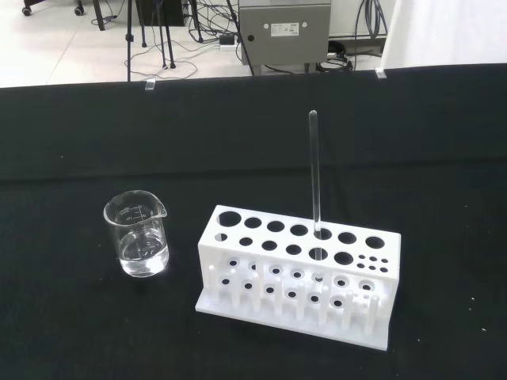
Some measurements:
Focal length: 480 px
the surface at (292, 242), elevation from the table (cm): 8.8
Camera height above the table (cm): 50.0
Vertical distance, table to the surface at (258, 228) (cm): 8.8
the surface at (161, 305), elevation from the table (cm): 0.0
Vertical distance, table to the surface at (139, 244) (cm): 5.5
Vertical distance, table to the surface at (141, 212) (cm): 6.0
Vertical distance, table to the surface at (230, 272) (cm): 5.1
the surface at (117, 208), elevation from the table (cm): 7.9
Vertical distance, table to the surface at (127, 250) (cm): 4.8
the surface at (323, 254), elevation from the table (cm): 7.6
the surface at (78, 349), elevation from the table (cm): 0.0
